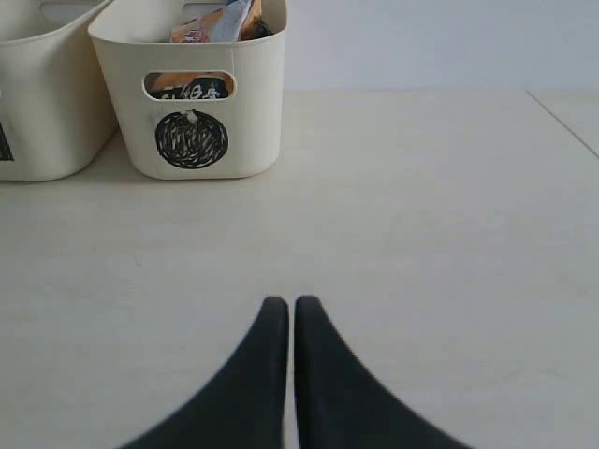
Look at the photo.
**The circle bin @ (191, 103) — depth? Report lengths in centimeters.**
41.4 cm.

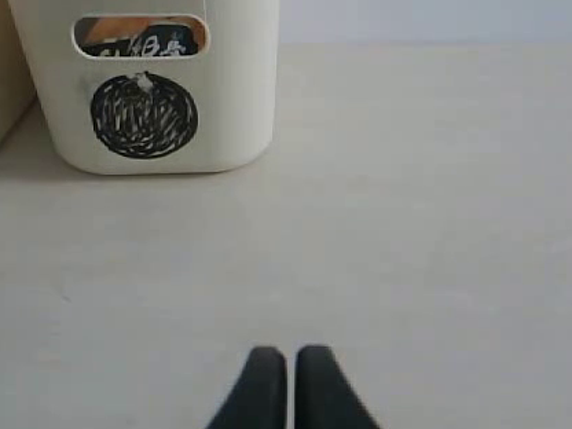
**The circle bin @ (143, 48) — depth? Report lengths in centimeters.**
42.7 cm.

